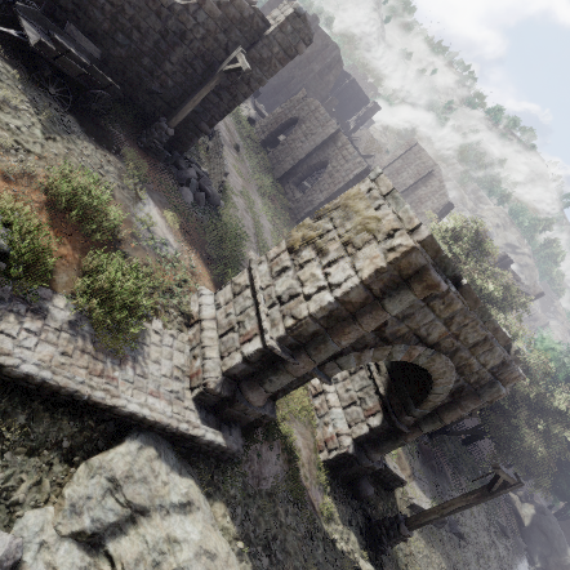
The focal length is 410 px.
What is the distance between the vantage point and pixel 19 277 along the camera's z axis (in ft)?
22.7

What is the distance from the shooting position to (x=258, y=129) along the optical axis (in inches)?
1394

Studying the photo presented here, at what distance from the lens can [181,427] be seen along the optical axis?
8382 mm

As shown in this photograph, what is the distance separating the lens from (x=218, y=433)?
920cm

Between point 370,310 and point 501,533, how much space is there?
32.2 metres

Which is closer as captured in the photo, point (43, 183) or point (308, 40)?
point (43, 183)

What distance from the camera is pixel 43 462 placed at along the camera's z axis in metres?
6.50

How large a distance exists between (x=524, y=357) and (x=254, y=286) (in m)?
19.5

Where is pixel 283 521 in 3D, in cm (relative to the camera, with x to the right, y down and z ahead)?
(-8, 562, 1037)

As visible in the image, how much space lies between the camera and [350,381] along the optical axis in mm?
13903

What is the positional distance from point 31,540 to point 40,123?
8.63 meters

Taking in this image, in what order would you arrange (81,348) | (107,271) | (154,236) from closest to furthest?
(81,348)
(107,271)
(154,236)

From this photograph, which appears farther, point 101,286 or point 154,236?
point 154,236

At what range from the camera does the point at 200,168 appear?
16.9 metres

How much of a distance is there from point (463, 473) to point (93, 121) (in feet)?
101

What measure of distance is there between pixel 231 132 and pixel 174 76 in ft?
44.9

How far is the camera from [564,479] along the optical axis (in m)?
31.4

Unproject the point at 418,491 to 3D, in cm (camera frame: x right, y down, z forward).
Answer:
(585, 908, 1945)

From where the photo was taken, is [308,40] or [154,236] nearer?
[154,236]

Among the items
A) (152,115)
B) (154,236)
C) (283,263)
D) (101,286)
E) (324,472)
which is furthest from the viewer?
(152,115)

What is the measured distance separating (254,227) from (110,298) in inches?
458

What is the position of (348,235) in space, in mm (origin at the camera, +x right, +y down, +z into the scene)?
(1342, -1083, 8822)

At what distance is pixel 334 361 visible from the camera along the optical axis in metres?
9.57
